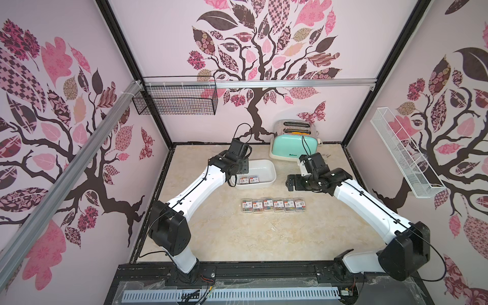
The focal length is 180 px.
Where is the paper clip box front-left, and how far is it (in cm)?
(247, 203), 93.1 cm
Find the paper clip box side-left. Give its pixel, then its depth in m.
(258, 204), 0.930 m
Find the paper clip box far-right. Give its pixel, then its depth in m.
(268, 202), 0.933 m
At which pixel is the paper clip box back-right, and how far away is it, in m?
(279, 203), 0.933 m
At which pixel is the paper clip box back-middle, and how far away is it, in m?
(289, 203), 0.930 m
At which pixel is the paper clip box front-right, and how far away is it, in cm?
(300, 206), 92.8 cm
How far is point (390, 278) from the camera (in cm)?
73.8
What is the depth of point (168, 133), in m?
1.203
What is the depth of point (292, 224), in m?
0.891
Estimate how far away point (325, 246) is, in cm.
82.6
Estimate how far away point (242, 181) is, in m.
1.017
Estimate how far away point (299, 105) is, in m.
1.068
